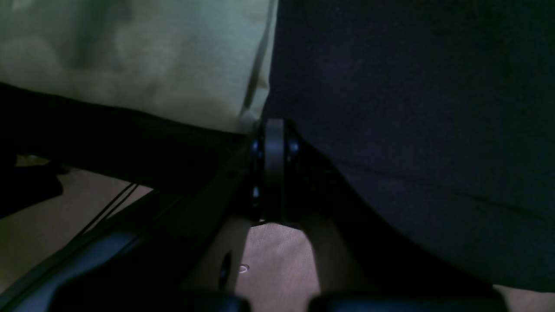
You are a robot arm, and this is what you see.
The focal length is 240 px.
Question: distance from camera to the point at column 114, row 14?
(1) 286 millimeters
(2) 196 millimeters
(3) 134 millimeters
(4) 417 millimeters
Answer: 3

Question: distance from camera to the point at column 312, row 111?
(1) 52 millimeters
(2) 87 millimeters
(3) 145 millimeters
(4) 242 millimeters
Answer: 3

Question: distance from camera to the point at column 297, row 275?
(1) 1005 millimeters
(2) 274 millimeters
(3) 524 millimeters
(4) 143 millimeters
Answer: 1

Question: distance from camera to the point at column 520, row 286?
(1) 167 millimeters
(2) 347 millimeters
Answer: 1

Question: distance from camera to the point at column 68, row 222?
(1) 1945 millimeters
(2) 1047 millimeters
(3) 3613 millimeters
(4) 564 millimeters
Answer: 2

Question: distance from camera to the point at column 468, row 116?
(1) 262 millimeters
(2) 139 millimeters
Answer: 2

